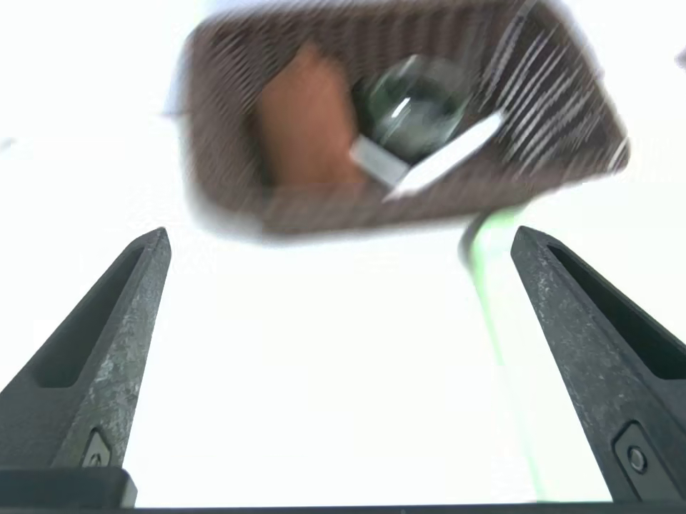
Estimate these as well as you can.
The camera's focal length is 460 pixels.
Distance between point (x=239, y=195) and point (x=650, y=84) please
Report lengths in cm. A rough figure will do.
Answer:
44 centimeters.
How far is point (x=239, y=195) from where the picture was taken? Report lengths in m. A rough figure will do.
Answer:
0.29 meters.
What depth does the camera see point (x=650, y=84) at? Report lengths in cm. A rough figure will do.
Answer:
49 centimeters.
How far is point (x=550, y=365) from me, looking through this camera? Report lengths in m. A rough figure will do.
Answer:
0.34 meters.
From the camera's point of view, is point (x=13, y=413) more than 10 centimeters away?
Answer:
No.
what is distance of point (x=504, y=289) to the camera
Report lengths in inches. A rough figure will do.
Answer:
15 inches.
